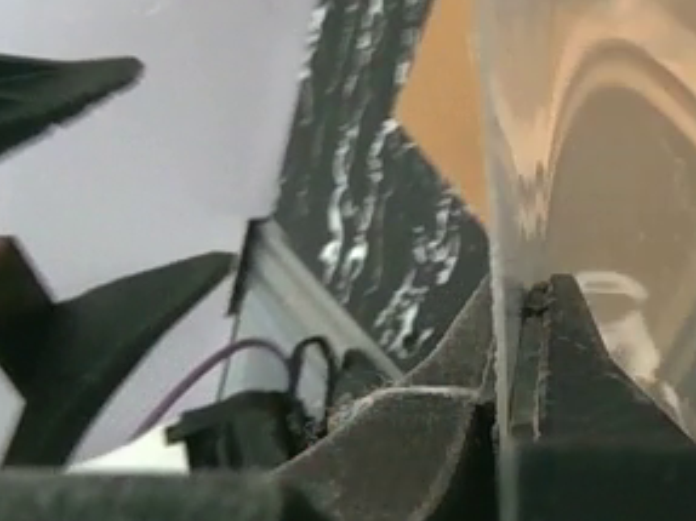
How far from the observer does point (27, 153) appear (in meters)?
0.854

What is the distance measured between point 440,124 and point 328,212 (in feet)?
0.565

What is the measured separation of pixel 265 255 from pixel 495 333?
0.837m

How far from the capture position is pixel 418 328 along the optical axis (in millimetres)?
721

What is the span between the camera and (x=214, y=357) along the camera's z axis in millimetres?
1013

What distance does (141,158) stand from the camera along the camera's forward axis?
0.892 metres

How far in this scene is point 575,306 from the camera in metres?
0.126

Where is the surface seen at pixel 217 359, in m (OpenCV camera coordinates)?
(-0.113, 0.088, 1.014)

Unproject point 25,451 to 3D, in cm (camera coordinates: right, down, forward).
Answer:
(-11.0, 6.7, 41.0)

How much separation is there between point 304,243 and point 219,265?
0.425 m

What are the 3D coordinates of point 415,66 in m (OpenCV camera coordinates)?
(0.047, -0.134, 0.726)

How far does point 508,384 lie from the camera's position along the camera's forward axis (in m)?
0.100

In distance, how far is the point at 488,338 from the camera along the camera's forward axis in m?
0.117

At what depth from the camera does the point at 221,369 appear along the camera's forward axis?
3.345ft

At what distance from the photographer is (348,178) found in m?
0.819
